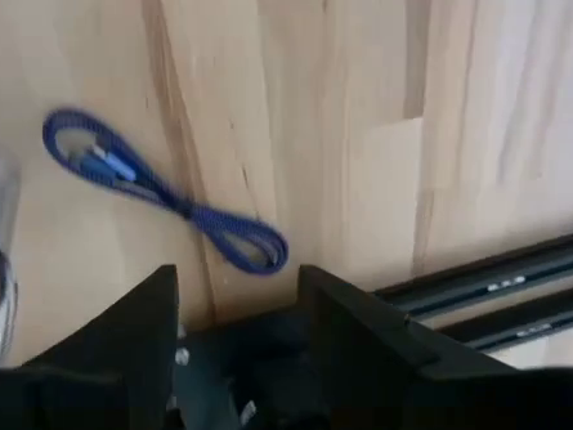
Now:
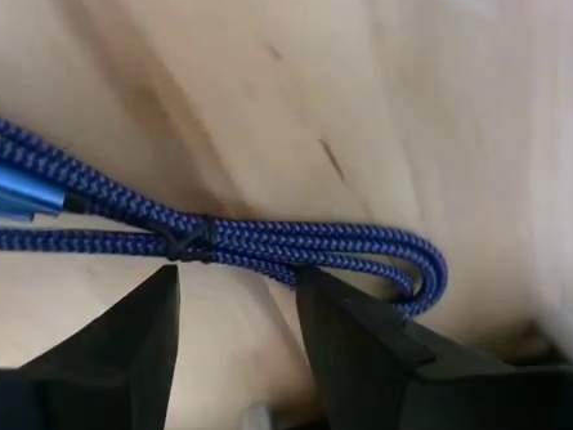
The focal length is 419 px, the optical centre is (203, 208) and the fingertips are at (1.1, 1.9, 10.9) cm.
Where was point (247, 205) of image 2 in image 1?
[204, 190]
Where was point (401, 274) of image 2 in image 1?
[269, 249]
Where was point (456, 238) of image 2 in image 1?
[292, 227]
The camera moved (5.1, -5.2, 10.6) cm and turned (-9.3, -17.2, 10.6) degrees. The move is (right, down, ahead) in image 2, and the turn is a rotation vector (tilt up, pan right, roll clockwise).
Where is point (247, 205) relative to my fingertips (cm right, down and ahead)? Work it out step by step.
In image 1: (204, 190)
Lens distortion: small
Without the rotation = (204, 190) rotated by (9.3, 17.2, -10.6) degrees = (324, 106)
Shift in y = 106 - 205 = -99 px
Pixels from centre = 106 - 208 = -102 px
Depth = (focal length · move down - pixels from centre · move ahead) / shift = (419 · (-5.2) - (-102) · 10.6) / (-99) = (-2178.8 - (-1081.2)) / (-99) = -1097.6 / (-99) = 11.1 cm
Right of the camera = (x - centre x) · depth / focal length = (247 - 203) · 11.1 / 419 = 1.2 cm
Down from the camera = (y - centre y) · depth / focal length = (205 - 208) · 11.1 / 419 = -0.1 cm
From the fingertips = (right, down, depth) - fingertips = (1.2, -0.1, 11.1) - (1.1, 1.9, 10.9) = (0.1, -2.0, 0.2) cm
Between the fingers? maybe
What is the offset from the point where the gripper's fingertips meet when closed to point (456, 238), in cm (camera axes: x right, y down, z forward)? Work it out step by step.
In image 1: (292, 227)
Lens distortion: small
Without the rotation = (292, 227) rotated by (9.3, 17.2, -10.6) degrees = (434, 125)
Shift in y = 125 - 238 = -113 px
Pixels from centre = 125 - 208 = -83 px
Depth = (focal length · move down - pixels from centre · move ahead) / shift = (419 · (-5.2) - (-83) · 10.6) / (-113) = (-2178.8 - (-879.8)) / (-113) = -1299 / (-113) = 11.5 cm
Right of the camera = (x - centre x) · depth / focal length = (456 - 203) · 11.5 / 419 = 6.9 cm
Down from the camera = (y - centre y) · depth / focal length = (238 - 208) · 11.5 / 419 = 0.8 cm
From the fingertips = (right, down, depth) - fingertips = (6.9, 0.8, 11.5) - (1.1, 1.9, 10.9) = (5.8, -1.1, 0.6) cm
Between the fingers? no
